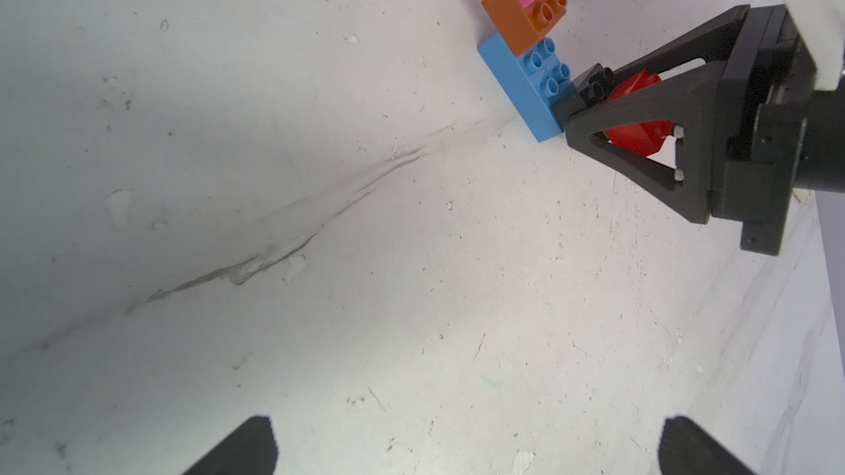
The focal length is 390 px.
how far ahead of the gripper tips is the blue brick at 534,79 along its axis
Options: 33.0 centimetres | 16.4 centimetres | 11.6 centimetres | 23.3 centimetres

16.4 centimetres

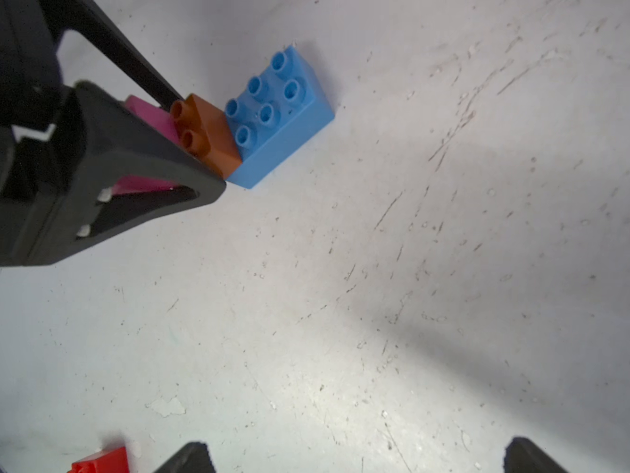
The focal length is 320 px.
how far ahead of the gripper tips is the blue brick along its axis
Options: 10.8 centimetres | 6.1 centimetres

10.8 centimetres

